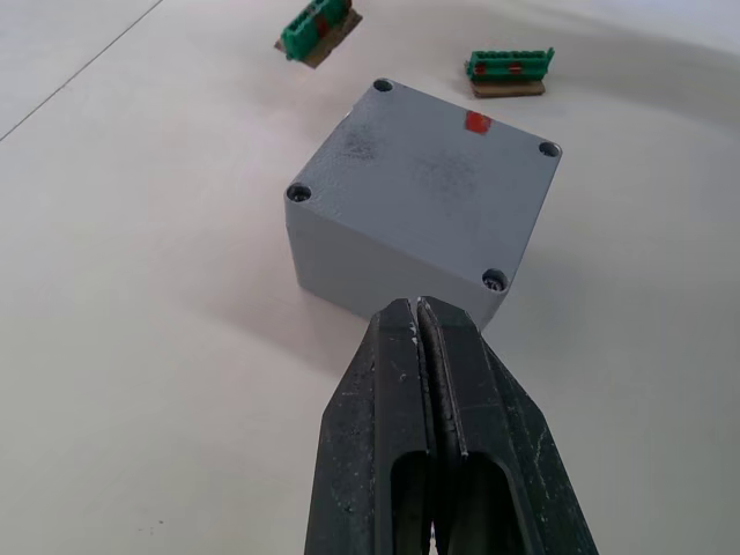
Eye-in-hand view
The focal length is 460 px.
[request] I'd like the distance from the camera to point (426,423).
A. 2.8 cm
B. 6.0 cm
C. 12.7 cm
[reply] B.
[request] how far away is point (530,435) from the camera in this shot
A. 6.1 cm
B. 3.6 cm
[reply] A.
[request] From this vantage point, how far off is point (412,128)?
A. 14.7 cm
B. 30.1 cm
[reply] A.
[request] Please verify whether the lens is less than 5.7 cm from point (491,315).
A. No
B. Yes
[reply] A.
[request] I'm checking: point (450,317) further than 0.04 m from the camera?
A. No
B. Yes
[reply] B.
